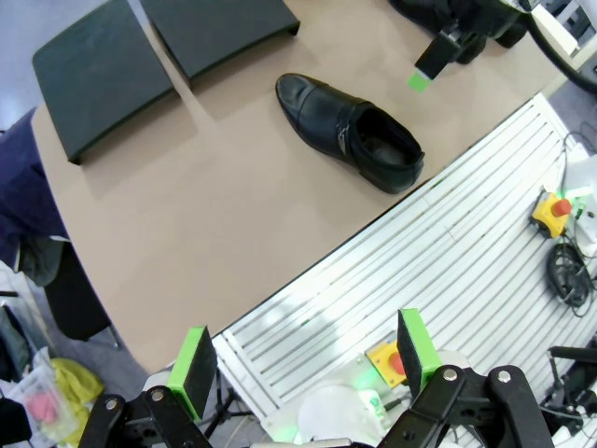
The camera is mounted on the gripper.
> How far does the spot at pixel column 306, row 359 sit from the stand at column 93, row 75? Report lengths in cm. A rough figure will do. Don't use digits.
sixty-four centimetres
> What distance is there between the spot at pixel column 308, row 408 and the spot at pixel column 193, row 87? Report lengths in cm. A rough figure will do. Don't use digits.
sixty centimetres
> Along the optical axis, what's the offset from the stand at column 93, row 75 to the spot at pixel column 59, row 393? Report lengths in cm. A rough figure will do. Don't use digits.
sixty-six centimetres
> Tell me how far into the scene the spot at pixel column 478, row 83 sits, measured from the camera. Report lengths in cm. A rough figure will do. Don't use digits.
fifty-seven centimetres
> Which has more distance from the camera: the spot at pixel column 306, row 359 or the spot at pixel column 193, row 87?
the spot at pixel column 306, row 359
